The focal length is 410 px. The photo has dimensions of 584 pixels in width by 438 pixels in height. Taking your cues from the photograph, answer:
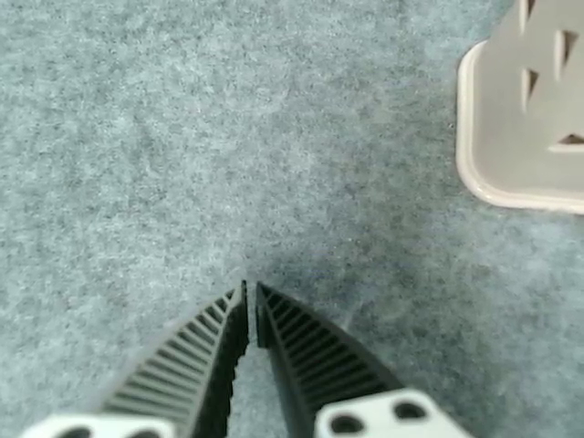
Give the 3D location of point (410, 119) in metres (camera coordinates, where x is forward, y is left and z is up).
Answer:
(0.152, -0.044, 0.037)

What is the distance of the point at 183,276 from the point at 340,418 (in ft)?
0.28

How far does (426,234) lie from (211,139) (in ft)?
0.28

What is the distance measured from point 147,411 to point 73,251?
8.6 centimetres

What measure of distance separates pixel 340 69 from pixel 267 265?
0.08 metres

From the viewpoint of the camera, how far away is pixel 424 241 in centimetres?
14.2

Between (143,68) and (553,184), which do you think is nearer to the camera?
(553,184)

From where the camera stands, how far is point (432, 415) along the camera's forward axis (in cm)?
7.0

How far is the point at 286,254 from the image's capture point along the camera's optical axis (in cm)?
14.2

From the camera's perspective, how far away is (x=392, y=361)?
0.13 m

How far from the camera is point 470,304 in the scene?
13.8 centimetres

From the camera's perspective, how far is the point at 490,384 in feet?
0.43

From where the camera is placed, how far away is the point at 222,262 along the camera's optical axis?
0.466 feet

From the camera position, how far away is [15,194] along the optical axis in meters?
0.15

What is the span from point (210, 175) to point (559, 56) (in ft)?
0.36

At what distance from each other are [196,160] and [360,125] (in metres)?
0.06

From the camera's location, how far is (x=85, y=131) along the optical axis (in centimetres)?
15.3

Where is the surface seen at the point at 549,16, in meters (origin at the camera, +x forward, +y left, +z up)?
(0.103, -0.065, 0.051)

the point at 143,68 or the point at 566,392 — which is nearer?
the point at 566,392

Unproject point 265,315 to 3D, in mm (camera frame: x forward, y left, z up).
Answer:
(111, 7, -25)
